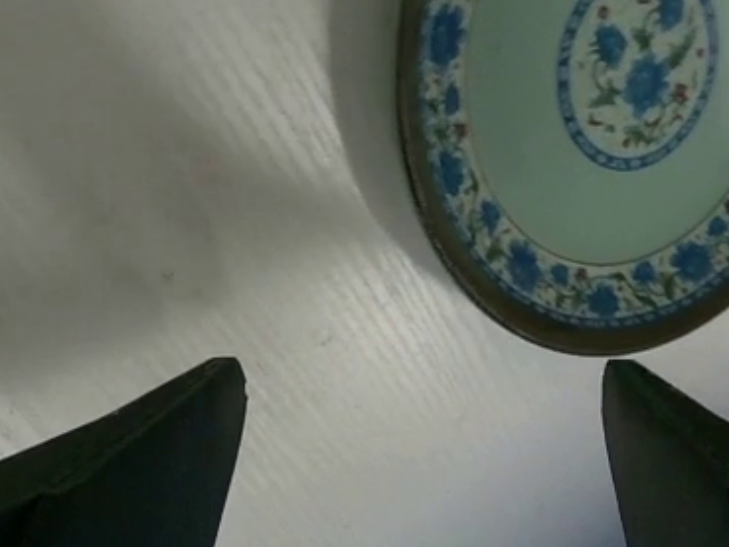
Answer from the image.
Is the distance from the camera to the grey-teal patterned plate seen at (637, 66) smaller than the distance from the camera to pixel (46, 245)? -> No.
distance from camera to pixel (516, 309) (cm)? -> Around 18.4 cm.
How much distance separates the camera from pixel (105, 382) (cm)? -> It's 16.6 cm away.
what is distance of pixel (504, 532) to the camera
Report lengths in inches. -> That's 9.0 in.
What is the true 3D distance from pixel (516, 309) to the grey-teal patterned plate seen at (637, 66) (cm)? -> They're about 6.9 cm apart.
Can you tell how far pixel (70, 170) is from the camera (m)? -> Around 0.151 m.
